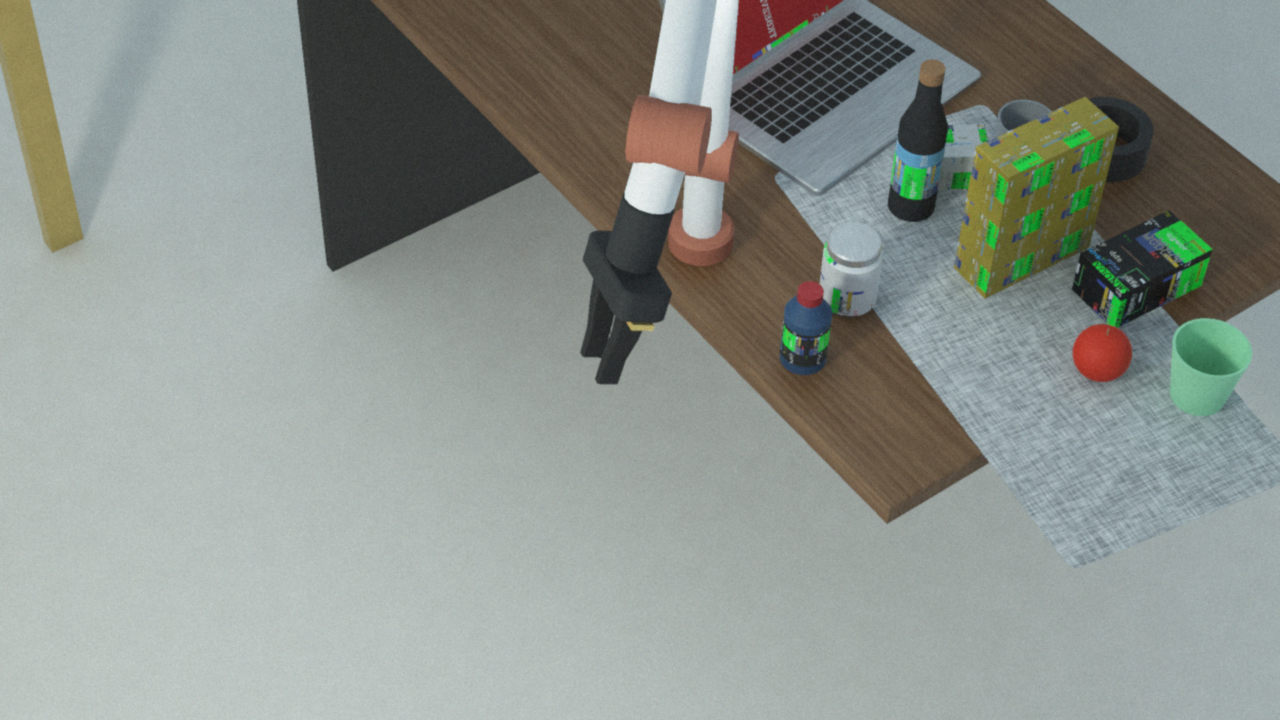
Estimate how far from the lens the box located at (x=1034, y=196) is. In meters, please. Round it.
2.7 m
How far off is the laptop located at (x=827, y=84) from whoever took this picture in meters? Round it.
3.0 m
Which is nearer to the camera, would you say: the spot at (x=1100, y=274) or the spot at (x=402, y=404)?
The spot at (x=1100, y=274)
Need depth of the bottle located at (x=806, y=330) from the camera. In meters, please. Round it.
2.7 m
